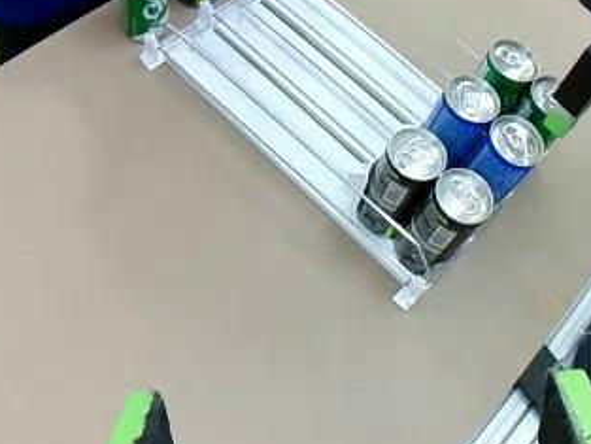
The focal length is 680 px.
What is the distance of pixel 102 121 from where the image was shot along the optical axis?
2.182ft

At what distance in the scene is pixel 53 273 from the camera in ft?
1.935

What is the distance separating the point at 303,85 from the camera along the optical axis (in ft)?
2.376

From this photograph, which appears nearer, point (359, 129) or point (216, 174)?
point (216, 174)

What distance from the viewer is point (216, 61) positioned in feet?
2.354

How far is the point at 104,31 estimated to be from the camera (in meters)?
0.713

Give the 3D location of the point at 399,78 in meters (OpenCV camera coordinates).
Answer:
(0.117, -0.161, 0.753)

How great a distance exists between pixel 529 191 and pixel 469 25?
23.9 cm

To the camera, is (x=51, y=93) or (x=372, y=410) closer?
(x=372, y=410)

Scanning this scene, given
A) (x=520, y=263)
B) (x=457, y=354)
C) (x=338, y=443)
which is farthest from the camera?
(x=520, y=263)

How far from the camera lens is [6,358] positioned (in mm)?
548

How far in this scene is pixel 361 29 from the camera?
30.56 inches

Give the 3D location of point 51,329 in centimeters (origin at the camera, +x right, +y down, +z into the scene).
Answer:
(-21.2, 9.4, 56.7)

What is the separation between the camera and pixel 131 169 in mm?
648

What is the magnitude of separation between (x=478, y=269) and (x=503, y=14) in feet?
1.234

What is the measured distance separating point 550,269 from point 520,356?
0.350ft

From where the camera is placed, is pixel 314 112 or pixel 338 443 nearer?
pixel 338 443

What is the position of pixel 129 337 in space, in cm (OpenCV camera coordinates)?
(-14.4, 10.0, 57.8)

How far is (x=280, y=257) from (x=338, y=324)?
8.2cm

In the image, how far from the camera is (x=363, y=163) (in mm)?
693

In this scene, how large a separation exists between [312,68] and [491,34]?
0.255 m

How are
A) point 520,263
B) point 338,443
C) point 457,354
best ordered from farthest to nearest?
point 520,263 → point 457,354 → point 338,443

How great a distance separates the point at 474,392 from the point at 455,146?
0.229 meters
